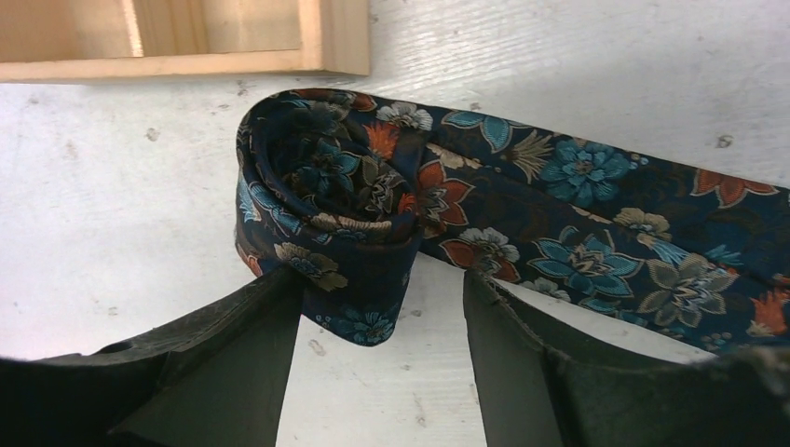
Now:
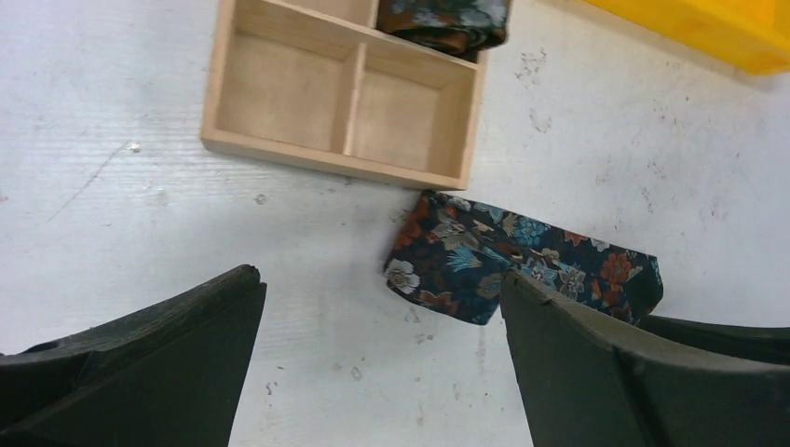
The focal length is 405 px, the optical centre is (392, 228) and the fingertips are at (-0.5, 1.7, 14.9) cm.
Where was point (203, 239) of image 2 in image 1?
[118, 189]
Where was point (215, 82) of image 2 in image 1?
out of view
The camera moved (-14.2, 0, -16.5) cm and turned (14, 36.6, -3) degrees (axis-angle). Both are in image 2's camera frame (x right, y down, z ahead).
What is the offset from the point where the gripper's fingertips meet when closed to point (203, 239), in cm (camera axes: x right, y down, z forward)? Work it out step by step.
In image 1: (118, 189)
Lens distortion: small
Without the rotation = (118, 189) rotated by (-14, -36.6, 3) degrees = (-754, 261)
Parallax in x = -754 - 203 = -957 px
Pixels from centre = -754 - 392 = -1146 px
Depth = (focal length × move right - pixels from centre × move ahead) / parallax = (405 × (-14.2) - (-1146) × (-16.5)) / (-957) = (-5751 - 18909) / (-957) = -24660 / (-957) = 25.8 cm
Right of the camera = (x - centre x) × depth / focal length = (203 - 392) × 25.8 / 405 = -12.0 cm
Down from the camera = (y - centre y) × depth / focal length = (239 - 228) × 25.8 / 405 = 0.7 cm
Offset = (right, down, depth) - fingertips = (-12.0, 0.7, 25.8) - (-0.5, 1.7, 14.9) = (-11.5, -1.0, 10.9) cm
Would the fingertips close on that exact spot? no
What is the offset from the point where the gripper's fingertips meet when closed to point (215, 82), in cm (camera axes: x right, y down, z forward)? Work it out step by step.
In image 1: out of view, so can't triangulate
Depth by eye ≈ 20.4 cm
Right of the camera = (x - centre x) × depth / focal length = (215 - 392) × 20.4 / 405 = -8.9 cm
Down from the camera = (y - centre y) × depth / focal length = (82 - 228) × 20.4 / 405 = -7.4 cm
Offset = (right, down, depth) - fingertips = (-8.9, -7.4, 20.4) - (-0.5, 1.7, 14.9) = (-8.4, -9.1, 5.5) cm
Would the fingertips close on that exact spot? no
